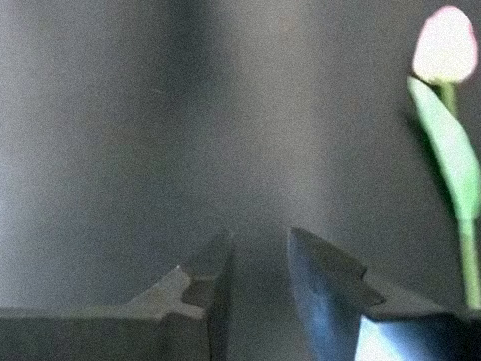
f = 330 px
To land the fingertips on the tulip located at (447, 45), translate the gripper 14 centimetres right, 7 centimetres up and 15 centimetres forward.
